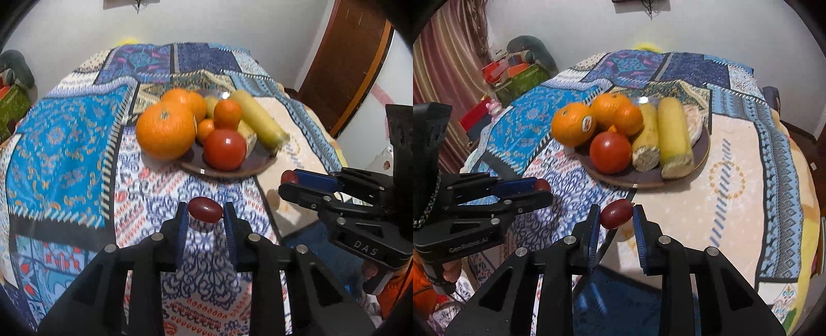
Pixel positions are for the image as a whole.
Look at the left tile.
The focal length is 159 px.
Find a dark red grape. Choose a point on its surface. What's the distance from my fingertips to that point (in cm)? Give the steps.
Where the fingertips would meet: at (206, 207), depth: about 13.1 cm
Dark red grape: at (205, 213), depth: about 11.4 cm
Ahead = object depth - fingertip depth = 11.4 - 13.1 = -1.7 cm
Right of the fingertips: about -0.1 cm
Down from the fingertips: about 0.0 cm
Total distance = sqrt(ahead^2 + right^2 + down^2) = sqrt((-1.7)^2 + (-0.1)^2 + 0.0^2) = 1.7 cm
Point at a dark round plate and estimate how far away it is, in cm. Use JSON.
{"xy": [258, 169], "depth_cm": 18.2}
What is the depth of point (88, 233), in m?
0.12
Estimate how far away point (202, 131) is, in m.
0.19
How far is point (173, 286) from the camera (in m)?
0.11
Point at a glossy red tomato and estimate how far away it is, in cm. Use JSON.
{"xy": [224, 150], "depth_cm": 16.1}
